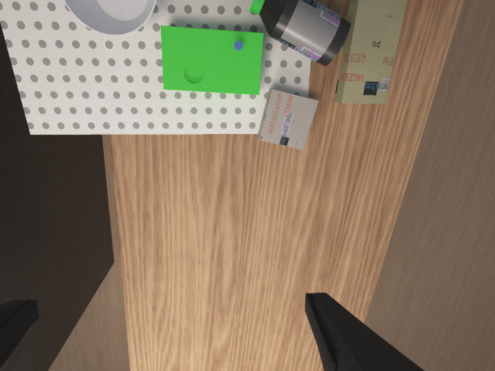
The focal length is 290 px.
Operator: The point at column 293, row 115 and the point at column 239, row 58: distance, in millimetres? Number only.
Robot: 112
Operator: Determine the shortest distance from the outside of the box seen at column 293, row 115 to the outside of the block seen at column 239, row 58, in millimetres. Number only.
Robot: 17
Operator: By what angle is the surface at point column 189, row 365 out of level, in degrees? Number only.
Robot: 0
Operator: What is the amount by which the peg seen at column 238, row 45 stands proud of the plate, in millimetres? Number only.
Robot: 8
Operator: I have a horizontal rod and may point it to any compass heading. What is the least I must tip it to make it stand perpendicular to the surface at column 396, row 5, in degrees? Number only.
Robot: 69
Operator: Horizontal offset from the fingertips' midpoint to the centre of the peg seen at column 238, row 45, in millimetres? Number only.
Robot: 114
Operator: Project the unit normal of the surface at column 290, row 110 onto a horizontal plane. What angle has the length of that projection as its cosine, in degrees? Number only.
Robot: 90
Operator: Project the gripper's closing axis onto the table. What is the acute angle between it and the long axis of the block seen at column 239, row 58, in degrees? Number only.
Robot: 3
